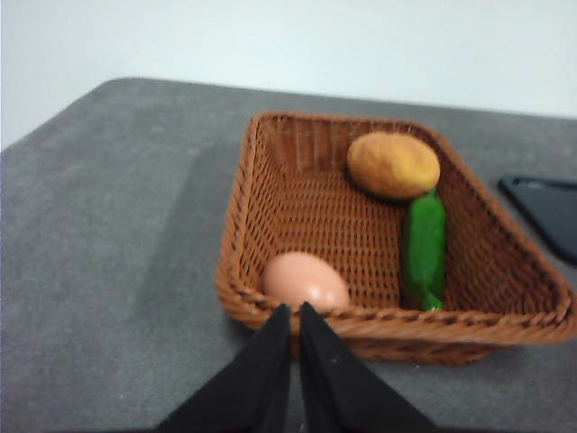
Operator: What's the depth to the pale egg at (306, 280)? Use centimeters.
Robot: That's 24 centimeters.
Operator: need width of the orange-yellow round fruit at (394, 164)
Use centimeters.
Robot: 8 centimeters or so.
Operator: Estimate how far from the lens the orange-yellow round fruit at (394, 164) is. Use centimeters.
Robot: Somewhere near 35 centimeters.
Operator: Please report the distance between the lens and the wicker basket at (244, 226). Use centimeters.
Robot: Roughly 26 centimeters.
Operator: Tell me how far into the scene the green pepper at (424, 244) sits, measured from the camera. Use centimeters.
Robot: Estimated at 30 centimeters.
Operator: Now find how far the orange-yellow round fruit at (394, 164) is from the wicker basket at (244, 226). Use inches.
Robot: I'd say 6 inches.
